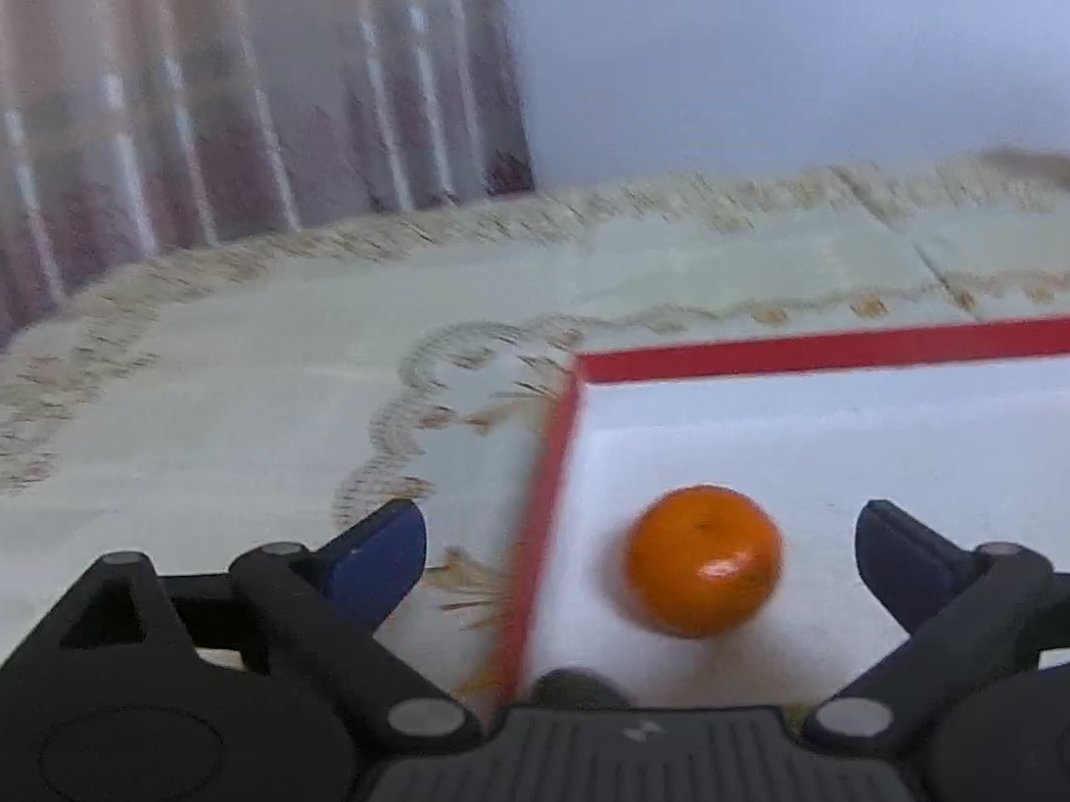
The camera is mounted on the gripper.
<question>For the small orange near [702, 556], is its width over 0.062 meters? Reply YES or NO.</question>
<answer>NO</answer>
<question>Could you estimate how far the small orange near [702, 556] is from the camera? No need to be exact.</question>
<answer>Estimated at 7 inches.</answer>
